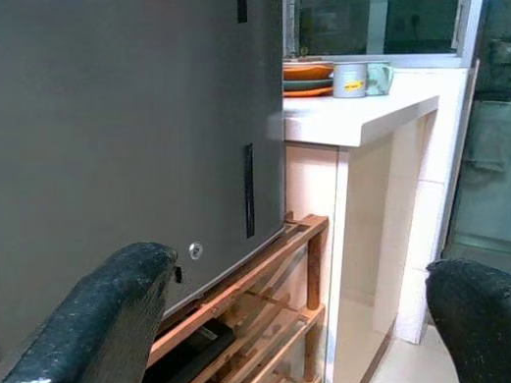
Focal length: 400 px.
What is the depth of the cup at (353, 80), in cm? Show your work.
Real span ~ 7.5 cm
Opposite edges: (333, 80), (366, 80)
Span in pixels = 366 - 333 = 33 px
Distance = focal length * real span / span in pixels = 400 * 7.5 / 33 = 90.9 cm
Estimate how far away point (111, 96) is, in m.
0.326
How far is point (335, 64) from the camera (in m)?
0.948
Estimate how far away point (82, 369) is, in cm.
5.8
